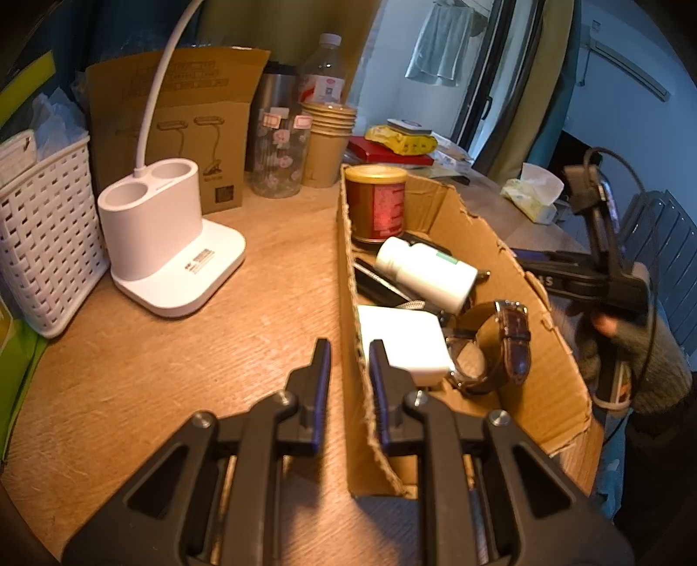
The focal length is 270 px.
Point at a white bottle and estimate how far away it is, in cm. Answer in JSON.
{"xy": [429, 270], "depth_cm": 19.1}
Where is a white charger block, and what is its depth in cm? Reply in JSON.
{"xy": [403, 344], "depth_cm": 14.2}
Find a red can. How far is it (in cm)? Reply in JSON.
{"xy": [378, 203], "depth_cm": 21.6}
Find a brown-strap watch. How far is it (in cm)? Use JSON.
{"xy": [501, 344], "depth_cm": 12.2}
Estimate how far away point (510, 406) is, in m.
0.144
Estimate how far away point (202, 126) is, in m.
0.187
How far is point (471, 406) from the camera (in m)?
0.148
